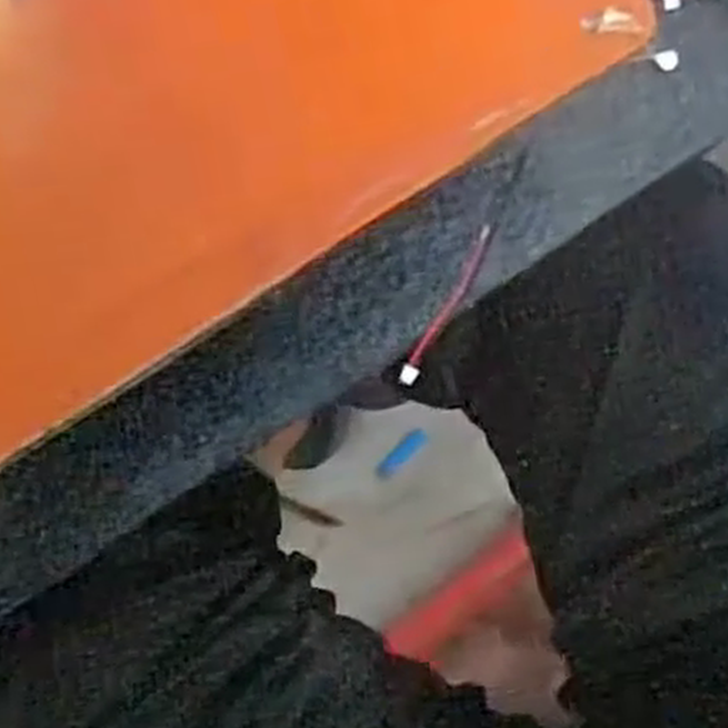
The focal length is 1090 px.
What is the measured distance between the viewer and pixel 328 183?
0.243 meters

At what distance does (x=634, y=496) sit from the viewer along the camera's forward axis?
47.8 cm

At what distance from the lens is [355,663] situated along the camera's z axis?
0.498m

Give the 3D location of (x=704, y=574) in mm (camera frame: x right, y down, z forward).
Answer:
(145, 90, 461)

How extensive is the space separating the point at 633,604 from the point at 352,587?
54.3 centimetres

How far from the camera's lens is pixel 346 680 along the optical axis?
48.8cm

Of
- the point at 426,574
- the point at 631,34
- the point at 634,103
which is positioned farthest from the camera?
the point at 426,574

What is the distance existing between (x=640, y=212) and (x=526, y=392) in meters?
0.094

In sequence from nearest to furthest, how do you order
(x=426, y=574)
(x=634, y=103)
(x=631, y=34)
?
(x=631, y=34) < (x=634, y=103) < (x=426, y=574)

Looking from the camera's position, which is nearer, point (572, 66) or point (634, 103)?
point (572, 66)

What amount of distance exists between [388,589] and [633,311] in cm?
56.6

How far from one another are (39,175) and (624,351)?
1.012ft

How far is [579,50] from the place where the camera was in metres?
0.237

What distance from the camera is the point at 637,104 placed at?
34.4cm

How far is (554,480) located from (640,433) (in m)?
0.043

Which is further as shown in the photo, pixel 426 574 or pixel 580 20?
pixel 426 574

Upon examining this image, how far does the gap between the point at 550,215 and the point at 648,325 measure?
155 mm

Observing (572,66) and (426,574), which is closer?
(572,66)

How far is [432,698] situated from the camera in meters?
0.495

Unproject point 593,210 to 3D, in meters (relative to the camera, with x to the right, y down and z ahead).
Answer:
(0.072, -0.048, 0.346)

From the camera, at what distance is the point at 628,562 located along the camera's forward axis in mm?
474

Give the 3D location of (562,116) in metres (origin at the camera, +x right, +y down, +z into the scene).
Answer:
(0.062, -0.077, 0.345)

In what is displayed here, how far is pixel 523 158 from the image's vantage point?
34.8 centimetres
